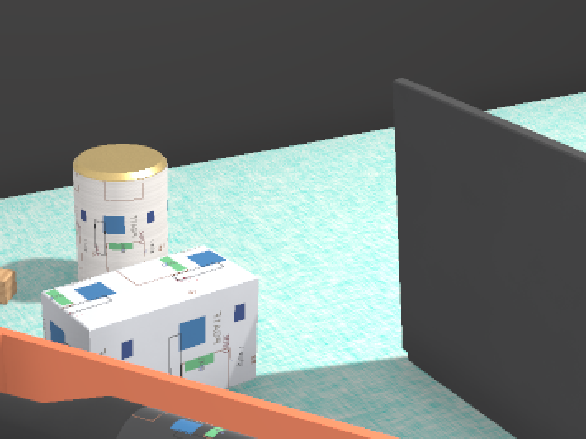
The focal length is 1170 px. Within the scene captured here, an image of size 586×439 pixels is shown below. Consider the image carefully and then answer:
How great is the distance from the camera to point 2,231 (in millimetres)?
1037

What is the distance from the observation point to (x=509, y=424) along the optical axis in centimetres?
76.7

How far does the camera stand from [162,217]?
0.910m

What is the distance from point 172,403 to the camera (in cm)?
67.2

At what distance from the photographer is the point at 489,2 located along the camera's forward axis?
133.9cm

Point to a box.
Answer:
(164, 317)
